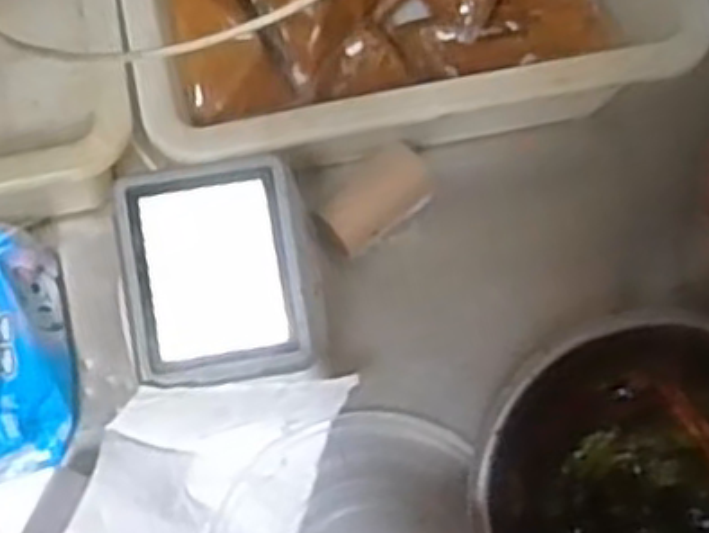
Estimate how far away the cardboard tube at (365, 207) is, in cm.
62.4
